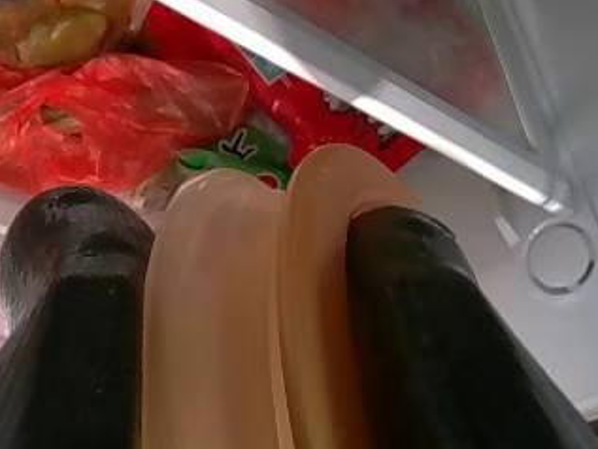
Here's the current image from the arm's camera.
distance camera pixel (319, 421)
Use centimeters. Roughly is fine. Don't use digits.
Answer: seven centimetres
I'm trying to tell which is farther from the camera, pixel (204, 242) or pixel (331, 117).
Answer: pixel (331, 117)
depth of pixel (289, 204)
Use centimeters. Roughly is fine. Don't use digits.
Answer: nine centimetres
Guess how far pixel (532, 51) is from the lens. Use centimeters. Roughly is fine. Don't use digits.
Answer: fifty-four centimetres
